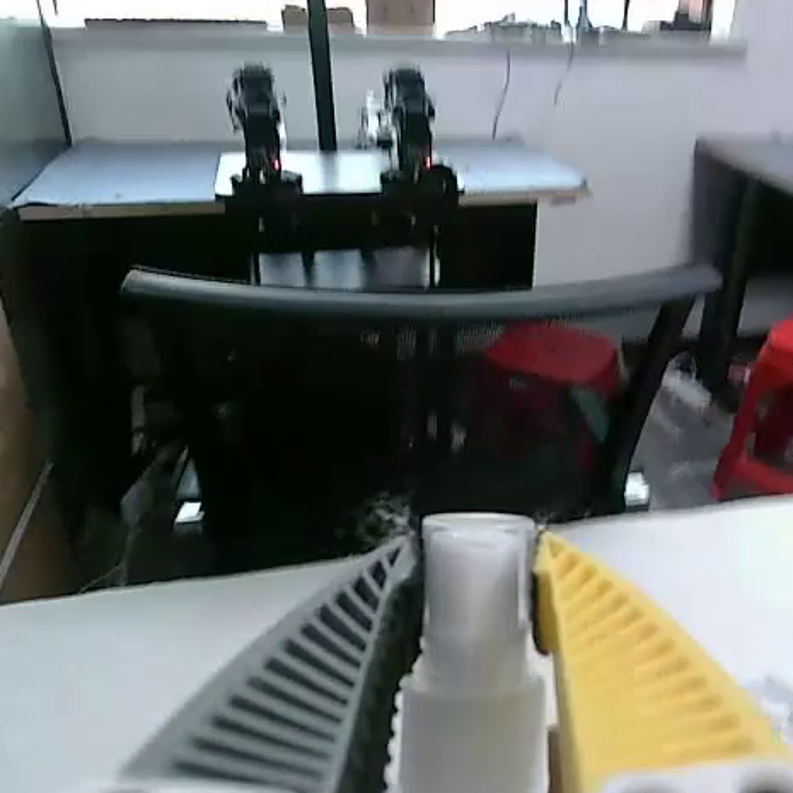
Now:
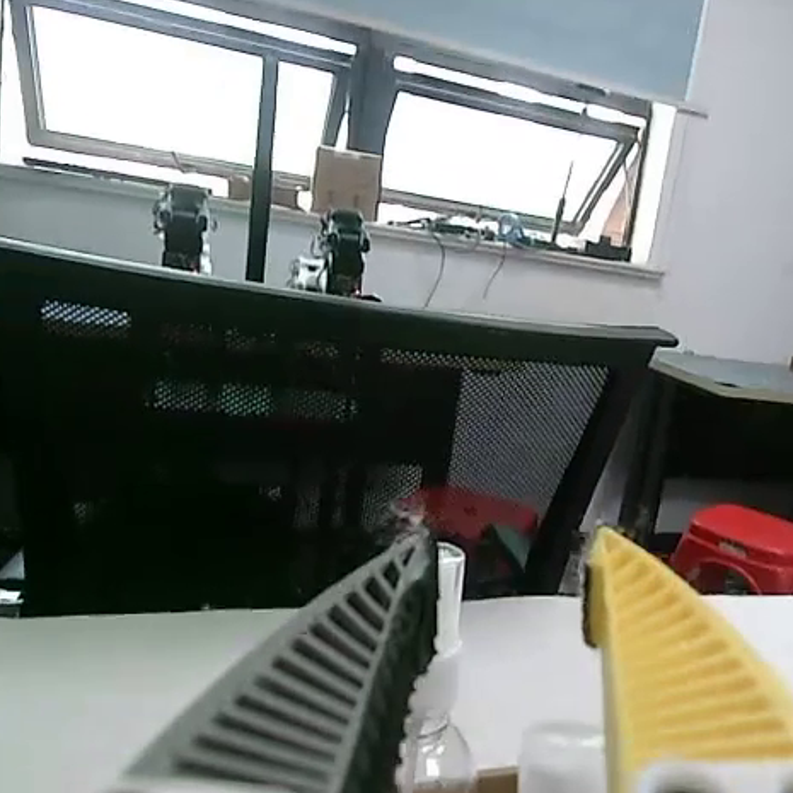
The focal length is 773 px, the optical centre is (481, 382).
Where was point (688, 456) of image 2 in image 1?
[771, 253]
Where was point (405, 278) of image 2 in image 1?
[472, 94]
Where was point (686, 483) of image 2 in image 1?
[769, 282]
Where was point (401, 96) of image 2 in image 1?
out of view
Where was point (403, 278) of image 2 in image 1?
[470, 94]
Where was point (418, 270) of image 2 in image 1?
[484, 83]
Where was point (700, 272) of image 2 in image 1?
[790, 46]
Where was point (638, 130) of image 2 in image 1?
out of view
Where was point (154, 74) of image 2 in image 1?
out of view
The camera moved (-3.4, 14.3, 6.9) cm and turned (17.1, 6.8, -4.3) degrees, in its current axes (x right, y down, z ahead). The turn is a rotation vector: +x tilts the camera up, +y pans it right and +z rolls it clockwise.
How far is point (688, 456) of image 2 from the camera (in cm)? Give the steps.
Match in image 1: (771, 253)
Lens distortion: small
Without the rotation = (771, 253) rotated by (-17.1, -6.8, 4.3) degrees = (670, 504)
Parallax in y = 504 − 456 = 48 px
Pixels from centre = 504 − 382 = 122 px
Depth = (focal length × move down − pixels from centre × move ahead) / parallax = (773 × 14.3 − 122 × 6.9) / 48 = (11053.9 − 841.8) / 48 = 10212.1 / 48 = 212.8 cm
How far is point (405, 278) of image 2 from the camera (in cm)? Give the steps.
Match in image 1: (472, 94)
Lens distortion: small
Without the rotation = (472, 94) rotated by (-17.1, -6.8, 4.3) degrees = (395, 333)
Parallax in y = 333 − 278 = 55 px
Pixels from centre = 333 − 382 = -49 px
Depth = (focal length × move down − pixels from centre × move ahead) / parallax = (773 × 14.3 − (-49) × 6.9) / 55 = (11053.9 − (-338.1)) / 55 = 11392 / 55 = 207.1 cm
